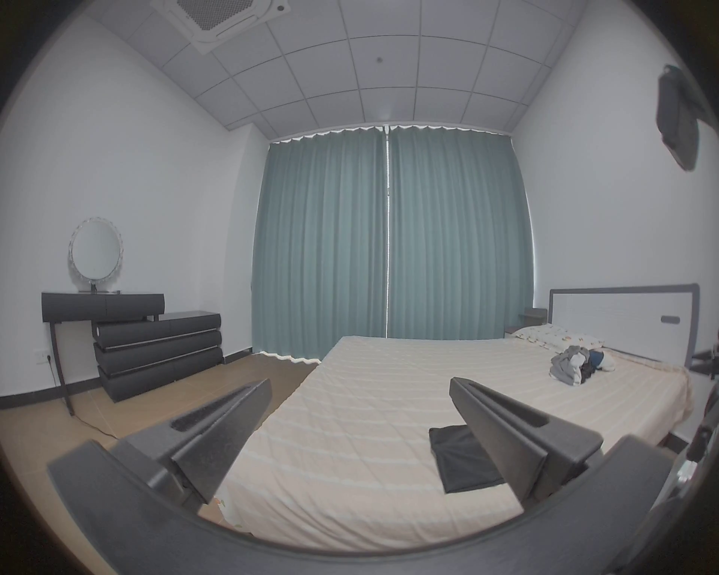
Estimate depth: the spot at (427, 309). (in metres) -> 1.927m
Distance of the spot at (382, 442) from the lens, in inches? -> 16.7in
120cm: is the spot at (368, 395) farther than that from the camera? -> no
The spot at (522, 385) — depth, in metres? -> 0.641m
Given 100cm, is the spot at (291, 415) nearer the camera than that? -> yes
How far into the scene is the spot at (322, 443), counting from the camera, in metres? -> 0.409m
